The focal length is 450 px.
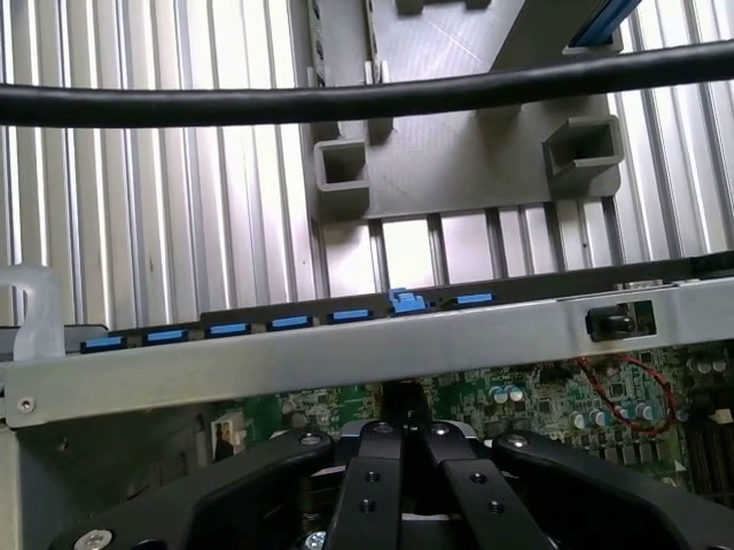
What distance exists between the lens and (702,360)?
271mm

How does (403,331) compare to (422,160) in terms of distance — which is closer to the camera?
(403,331)

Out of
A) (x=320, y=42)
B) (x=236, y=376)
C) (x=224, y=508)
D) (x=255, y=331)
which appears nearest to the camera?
(x=224, y=508)

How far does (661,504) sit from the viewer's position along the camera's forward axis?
0.08 m

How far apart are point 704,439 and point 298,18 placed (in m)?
0.38

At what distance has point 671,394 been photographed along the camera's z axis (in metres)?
0.27

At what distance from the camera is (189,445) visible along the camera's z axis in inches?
9.55

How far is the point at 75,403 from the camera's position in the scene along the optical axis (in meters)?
0.12

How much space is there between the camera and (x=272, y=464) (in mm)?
95

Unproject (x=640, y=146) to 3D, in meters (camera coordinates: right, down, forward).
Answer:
(0.190, -0.093, 0.310)

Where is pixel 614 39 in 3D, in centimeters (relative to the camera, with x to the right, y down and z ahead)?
(14.9, -14.5, 26.8)

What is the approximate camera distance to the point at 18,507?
12.4cm

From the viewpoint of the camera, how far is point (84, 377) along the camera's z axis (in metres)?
0.12

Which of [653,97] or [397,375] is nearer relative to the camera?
[397,375]

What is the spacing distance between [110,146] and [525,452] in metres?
0.32

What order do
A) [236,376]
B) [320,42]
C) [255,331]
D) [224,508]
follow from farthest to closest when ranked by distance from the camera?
[320,42] > [255,331] > [236,376] > [224,508]

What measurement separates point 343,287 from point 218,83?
0.17 metres

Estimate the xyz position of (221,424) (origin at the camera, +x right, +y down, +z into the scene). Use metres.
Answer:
(-0.080, 0.080, 0.248)

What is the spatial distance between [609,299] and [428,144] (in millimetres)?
200

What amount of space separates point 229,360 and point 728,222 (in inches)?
13.53

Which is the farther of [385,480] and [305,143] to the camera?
[305,143]

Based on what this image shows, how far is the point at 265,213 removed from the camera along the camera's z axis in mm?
303

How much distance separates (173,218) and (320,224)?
9.9cm
